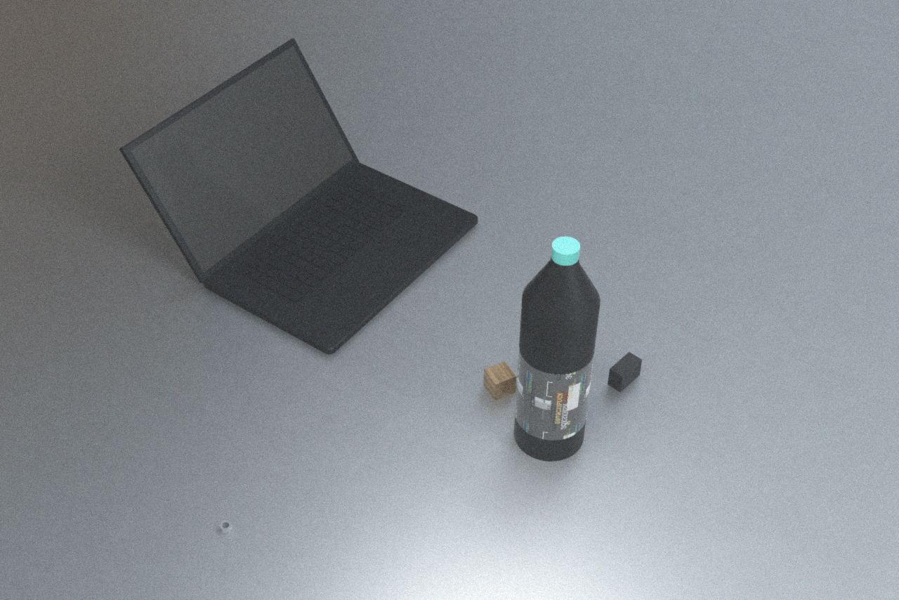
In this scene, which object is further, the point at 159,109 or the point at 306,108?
the point at 159,109

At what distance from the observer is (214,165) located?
1719mm

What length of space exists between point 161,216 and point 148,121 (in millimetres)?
401

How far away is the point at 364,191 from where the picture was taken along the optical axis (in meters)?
1.847

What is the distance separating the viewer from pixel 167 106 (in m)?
2.038

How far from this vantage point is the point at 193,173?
66.72 inches

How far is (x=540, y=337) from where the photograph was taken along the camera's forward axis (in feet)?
4.393

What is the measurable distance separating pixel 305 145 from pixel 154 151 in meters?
0.261

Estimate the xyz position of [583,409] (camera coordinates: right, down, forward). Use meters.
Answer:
(0.160, 0.132, 1.437)

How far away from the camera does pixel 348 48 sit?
217.5 cm

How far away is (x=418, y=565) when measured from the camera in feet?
4.473

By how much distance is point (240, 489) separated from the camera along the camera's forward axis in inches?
56.78

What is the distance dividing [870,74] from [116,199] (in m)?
1.308

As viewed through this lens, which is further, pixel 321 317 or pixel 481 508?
pixel 321 317

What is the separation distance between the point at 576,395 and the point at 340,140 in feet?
2.229

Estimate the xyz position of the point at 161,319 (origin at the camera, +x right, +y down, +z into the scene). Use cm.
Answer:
(-39.7, 2.7, 165.7)

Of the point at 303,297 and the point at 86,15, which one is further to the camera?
the point at 86,15
